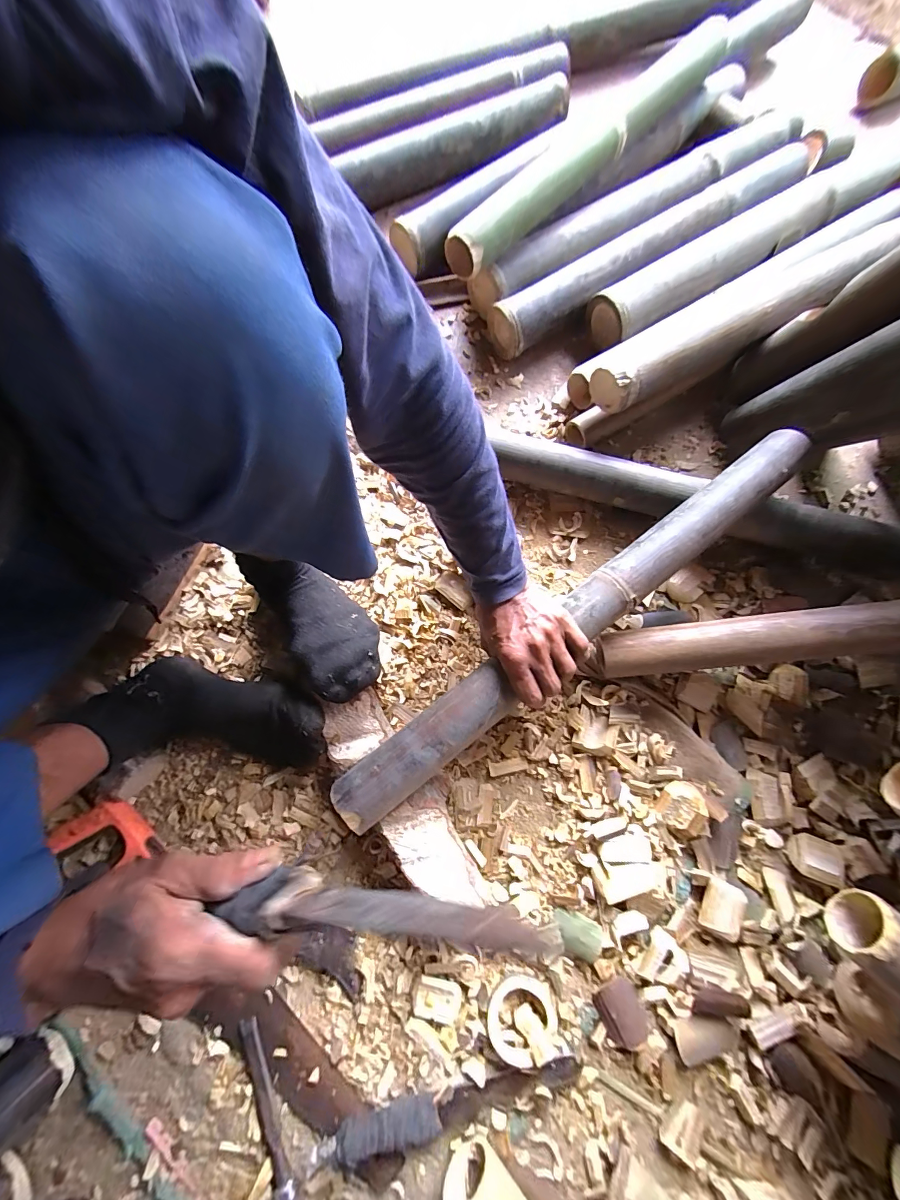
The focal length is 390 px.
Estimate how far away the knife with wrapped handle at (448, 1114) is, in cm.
39.6
